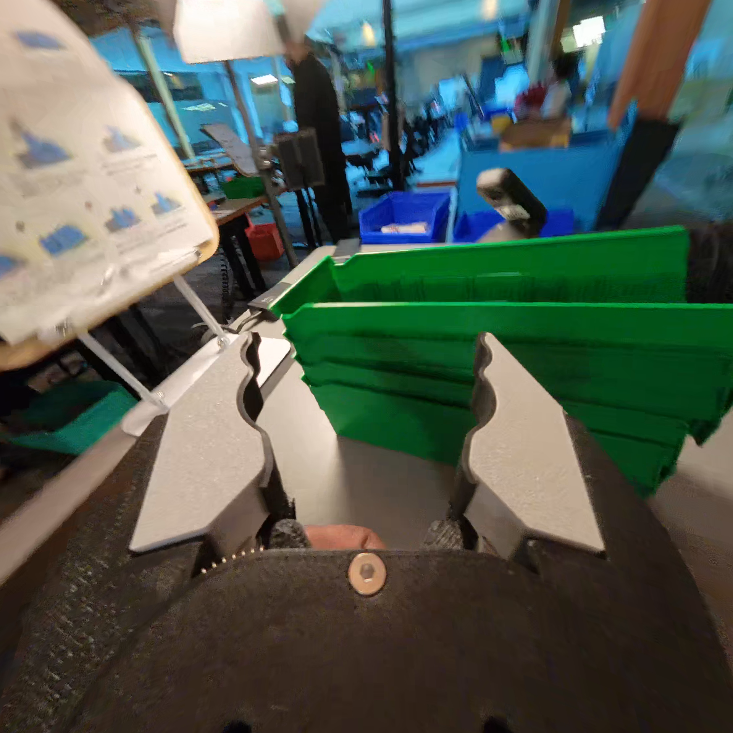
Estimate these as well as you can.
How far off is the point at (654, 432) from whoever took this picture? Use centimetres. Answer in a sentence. The estimated depth of the point at (654, 432) from the camera is 19.4 centimetres.
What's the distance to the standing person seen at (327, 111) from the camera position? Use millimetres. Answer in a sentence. The estimated depth of the standing person seen at (327, 111) from the camera is 2149 millimetres.
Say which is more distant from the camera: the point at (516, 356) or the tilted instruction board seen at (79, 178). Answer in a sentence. In this photo, of the point at (516, 356) and the tilted instruction board seen at (79, 178), the more distant one is the tilted instruction board seen at (79, 178).
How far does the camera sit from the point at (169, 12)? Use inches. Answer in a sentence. Measured from the camera, the point at (169, 12) is 17.2 inches away.
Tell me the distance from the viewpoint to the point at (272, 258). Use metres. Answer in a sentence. From the viewpoint of this photo, the point at (272, 258) is 3.366 metres away.
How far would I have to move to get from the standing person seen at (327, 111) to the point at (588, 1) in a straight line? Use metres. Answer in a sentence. Going straight from the standing person seen at (327, 111) to the point at (588, 1) covers 4.986 metres.
